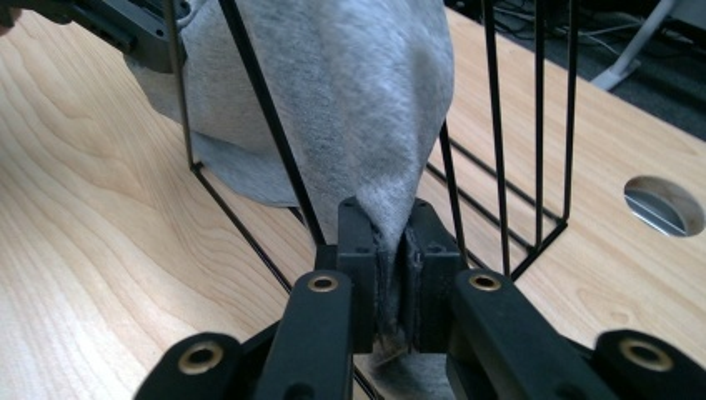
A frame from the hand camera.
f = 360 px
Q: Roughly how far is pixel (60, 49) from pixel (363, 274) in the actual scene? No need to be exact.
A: About 38 centimetres.
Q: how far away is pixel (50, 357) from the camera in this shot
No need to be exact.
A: 18 centimetres from the camera.
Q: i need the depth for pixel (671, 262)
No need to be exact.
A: Close to 22 centimetres.
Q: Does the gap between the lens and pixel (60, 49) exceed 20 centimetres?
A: yes
